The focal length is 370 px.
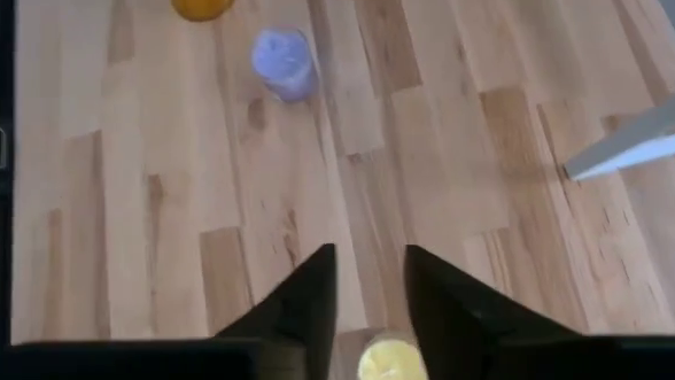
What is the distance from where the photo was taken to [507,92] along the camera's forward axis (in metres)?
0.32

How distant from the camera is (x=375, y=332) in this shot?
293mm

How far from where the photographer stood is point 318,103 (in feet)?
1.12

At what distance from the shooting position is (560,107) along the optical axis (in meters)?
0.31

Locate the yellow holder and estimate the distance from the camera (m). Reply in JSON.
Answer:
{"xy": [390, 372], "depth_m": 0.254}

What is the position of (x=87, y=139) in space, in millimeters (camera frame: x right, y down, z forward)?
(-247, -50, 367)

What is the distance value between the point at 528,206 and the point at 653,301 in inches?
4.44

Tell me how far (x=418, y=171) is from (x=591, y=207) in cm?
14.1

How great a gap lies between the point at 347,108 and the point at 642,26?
0.874ft

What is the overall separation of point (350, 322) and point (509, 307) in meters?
0.25

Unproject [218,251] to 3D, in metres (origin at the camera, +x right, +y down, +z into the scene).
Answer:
(-0.104, 0.054, 0.325)

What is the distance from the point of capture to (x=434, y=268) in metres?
0.09

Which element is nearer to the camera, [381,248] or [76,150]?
[381,248]

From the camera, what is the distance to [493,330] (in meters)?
0.06

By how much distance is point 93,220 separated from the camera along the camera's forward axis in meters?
0.35

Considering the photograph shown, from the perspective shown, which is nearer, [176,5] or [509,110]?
[509,110]

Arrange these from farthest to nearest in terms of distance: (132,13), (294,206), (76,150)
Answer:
(132,13)
(76,150)
(294,206)

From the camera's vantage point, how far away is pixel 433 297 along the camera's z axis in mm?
79
